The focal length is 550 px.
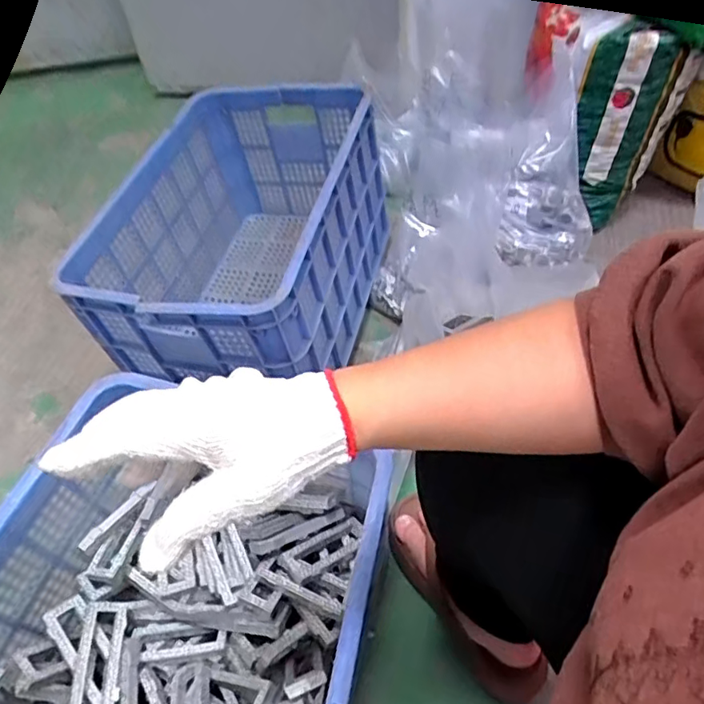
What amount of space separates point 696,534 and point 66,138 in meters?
1.558

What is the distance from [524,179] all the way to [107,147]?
1.002m

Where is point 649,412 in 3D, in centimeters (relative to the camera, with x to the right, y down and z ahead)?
(15.3, 3.1, 28.4)

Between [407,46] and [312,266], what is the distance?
57.2 cm

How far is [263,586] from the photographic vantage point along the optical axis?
0.621 meters

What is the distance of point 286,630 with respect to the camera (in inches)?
24.13

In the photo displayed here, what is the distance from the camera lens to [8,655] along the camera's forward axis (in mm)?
567

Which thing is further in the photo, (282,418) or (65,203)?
(65,203)

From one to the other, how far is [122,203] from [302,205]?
15.49 inches

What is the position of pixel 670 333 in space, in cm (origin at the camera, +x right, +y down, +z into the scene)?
(16.4, -1.0, 28.3)

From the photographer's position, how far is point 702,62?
3.562 feet

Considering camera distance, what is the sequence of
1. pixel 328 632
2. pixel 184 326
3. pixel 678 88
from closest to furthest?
pixel 328 632, pixel 184 326, pixel 678 88

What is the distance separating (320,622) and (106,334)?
47.5cm

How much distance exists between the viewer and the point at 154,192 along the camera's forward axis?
34.84 inches

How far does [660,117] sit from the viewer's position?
3.675 ft

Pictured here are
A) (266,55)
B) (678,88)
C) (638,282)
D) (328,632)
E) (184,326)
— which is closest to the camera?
(638,282)

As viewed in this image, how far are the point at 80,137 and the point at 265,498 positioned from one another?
1375mm

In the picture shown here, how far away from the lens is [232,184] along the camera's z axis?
1074mm

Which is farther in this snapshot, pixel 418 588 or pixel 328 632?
pixel 418 588

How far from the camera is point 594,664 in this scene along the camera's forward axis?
237mm

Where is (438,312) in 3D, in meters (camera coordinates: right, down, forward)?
(0.136, -0.062, 0.859)

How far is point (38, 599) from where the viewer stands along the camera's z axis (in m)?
0.598

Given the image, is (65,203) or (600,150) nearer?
(600,150)
